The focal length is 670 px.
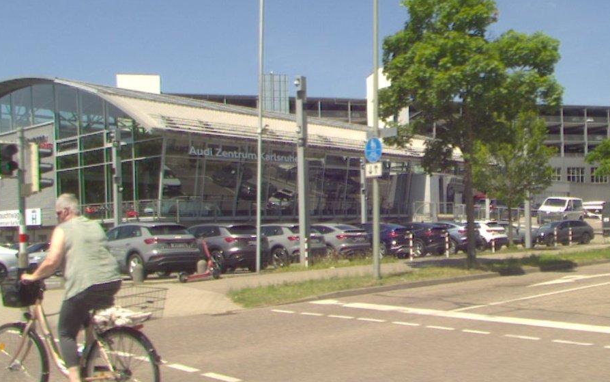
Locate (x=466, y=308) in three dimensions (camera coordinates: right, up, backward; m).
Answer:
(2.90, -2.03, -11.69)

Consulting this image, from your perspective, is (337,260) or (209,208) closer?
(337,260)

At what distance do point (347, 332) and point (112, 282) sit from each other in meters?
4.88

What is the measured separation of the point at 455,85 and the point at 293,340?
9.41m

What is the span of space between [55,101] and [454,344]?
42310 mm

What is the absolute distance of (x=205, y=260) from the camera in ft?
59.7

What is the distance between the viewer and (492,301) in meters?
12.7

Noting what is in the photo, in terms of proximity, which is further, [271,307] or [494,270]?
[494,270]

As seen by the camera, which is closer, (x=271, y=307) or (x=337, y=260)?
(x=271, y=307)

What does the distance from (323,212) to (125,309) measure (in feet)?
131

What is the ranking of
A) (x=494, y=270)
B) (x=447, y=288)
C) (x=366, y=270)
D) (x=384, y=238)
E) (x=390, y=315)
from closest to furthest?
(x=390, y=315), (x=447, y=288), (x=494, y=270), (x=366, y=270), (x=384, y=238)

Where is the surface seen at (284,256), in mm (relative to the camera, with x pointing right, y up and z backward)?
(-677, -2190, -23251)

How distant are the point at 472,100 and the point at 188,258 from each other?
29.4 feet

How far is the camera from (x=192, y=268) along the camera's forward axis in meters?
20.1

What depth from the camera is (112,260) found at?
545cm

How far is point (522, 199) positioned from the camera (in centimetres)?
2833

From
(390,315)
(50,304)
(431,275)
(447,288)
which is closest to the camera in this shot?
(50,304)

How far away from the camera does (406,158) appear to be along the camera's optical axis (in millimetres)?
52924

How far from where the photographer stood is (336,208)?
46.1m

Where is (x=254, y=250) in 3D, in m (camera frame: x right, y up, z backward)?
(-1.53, -1.77, -21.01)

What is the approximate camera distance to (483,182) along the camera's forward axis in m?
28.9

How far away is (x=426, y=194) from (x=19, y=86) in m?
30.6

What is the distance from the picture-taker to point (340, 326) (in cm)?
1009
